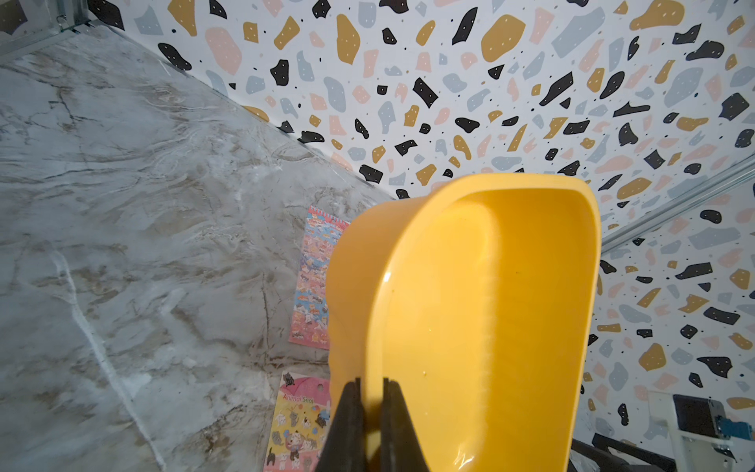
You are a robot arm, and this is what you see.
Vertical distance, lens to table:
0.303m.
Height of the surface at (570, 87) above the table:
0.340m.
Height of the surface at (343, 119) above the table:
0.066m.
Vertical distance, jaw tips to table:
0.216m.
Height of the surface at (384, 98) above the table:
0.140m.
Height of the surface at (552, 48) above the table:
0.352m.
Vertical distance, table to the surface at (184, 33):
0.039m.
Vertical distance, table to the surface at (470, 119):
0.203m.
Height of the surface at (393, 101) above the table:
0.145m.
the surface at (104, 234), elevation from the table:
0.000m.
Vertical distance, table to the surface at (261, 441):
0.000m.
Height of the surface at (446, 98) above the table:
0.203m.
